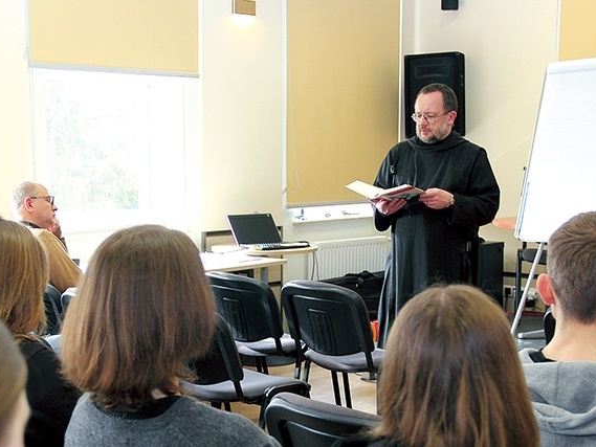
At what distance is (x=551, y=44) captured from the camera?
638cm

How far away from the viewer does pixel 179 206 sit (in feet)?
18.6

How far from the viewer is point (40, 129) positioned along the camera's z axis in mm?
4912

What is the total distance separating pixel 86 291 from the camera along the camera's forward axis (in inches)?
54.4

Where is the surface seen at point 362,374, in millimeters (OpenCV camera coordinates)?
(426, 988, 5019)

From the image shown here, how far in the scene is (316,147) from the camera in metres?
6.32

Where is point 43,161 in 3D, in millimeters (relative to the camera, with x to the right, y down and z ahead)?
(-1625, -395, 4911)

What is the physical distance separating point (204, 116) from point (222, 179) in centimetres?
48

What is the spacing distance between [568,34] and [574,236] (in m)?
5.18

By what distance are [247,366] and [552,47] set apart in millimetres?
3685

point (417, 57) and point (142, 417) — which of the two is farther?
point (417, 57)

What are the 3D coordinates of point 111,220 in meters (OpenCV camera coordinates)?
(-1.32, -0.02, 5.42)

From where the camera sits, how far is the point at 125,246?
1.38 meters

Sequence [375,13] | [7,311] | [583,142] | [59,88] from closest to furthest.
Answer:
[7,311] < [583,142] < [59,88] < [375,13]

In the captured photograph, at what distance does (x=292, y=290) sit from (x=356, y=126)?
352 centimetres

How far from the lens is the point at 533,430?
1.15 meters

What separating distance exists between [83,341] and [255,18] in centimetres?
470

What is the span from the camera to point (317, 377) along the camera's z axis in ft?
16.2

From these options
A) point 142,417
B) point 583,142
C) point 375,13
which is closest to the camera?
point 142,417

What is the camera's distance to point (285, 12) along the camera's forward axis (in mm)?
6013

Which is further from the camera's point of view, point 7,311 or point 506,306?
point 506,306

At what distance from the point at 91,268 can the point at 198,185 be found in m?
4.24

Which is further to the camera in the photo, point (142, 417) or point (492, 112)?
point (492, 112)
